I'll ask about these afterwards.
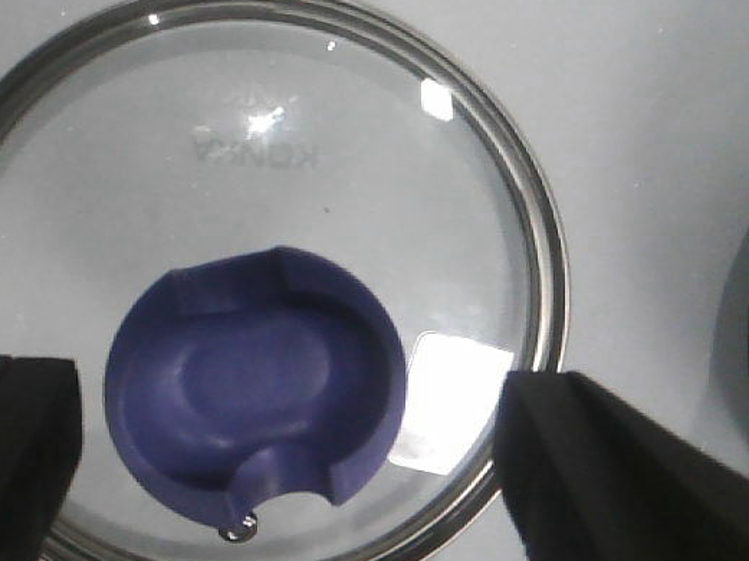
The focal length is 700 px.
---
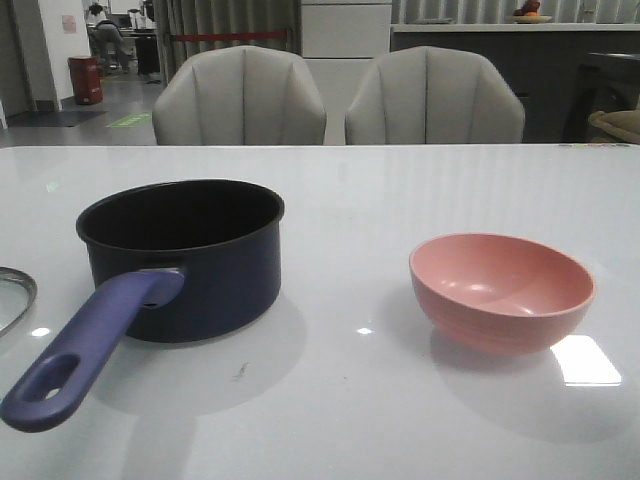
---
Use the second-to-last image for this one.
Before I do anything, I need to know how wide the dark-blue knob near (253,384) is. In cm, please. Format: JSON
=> {"result_cm": 6.2}
